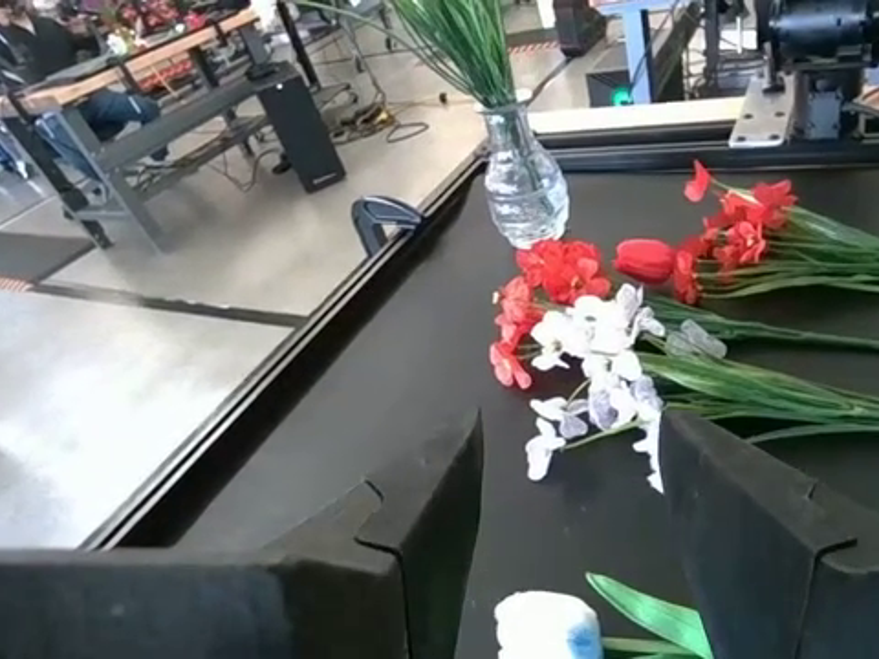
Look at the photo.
Distance from the claw tips to the red bloom @ column 502, row 354 is estimated at 29.1 cm.
From the end effector fingertips to the red flower @ column 643, row 262 it is 34.4 cm.
From the end effector fingertips to the white bloom @ column 546, row 623 it is 16.3 cm.
